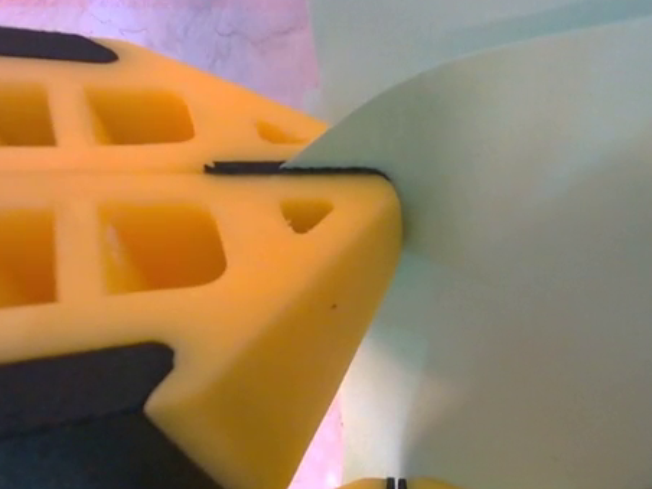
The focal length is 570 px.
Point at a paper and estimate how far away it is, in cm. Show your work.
Pixel: (618, 315)
Endpoints: (565, 34), (651, 486)
Size in pixels = √((651 - 565)² + (486 - 34)²) = 460 px
True size ≈ 4.7 cm
Depth = focal length × true size / size in pixels = 570 × 4.7 / 460 = 5.8 cm
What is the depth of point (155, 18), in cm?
11.4
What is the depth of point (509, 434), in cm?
7.4
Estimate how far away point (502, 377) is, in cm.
7.2
